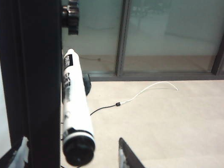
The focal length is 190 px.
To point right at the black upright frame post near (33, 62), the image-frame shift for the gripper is up.
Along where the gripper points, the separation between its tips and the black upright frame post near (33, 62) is 34 millimeters.
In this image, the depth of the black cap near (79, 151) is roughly 85 millimeters.
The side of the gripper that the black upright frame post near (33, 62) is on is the left.
